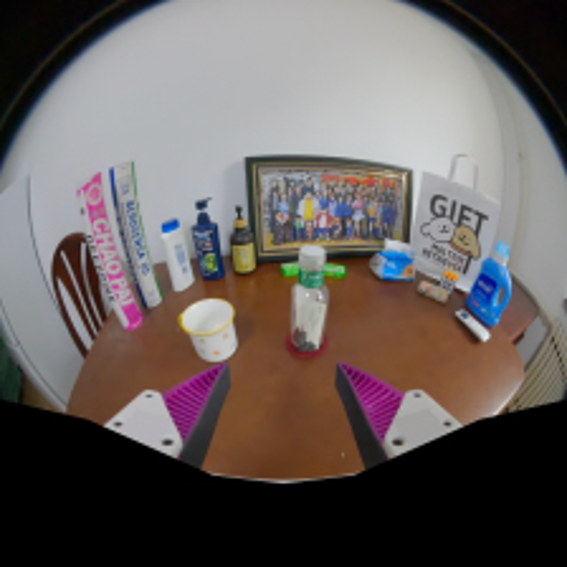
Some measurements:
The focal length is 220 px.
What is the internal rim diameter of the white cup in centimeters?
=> 8.6 cm
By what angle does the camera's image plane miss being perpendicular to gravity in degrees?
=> 56°
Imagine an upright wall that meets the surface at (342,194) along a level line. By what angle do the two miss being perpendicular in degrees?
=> 80°
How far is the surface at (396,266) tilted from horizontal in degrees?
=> 74°
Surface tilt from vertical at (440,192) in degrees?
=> 2°
